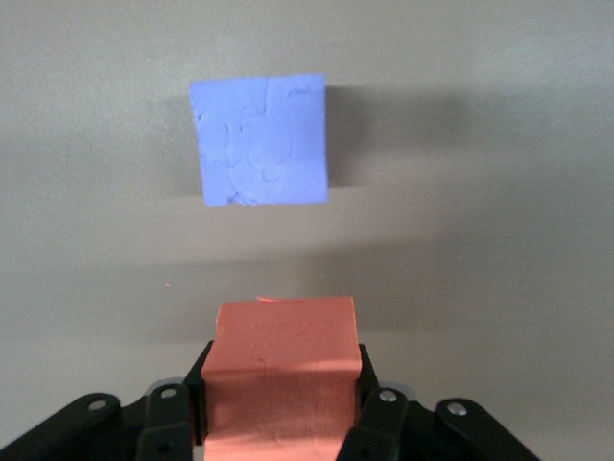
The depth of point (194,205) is 24.0 cm.
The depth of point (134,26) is 20.7 cm.
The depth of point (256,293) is 25.9 cm.
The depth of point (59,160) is 23.3 cm.
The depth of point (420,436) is 10.4 cm.
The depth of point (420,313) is 26.1 cm.
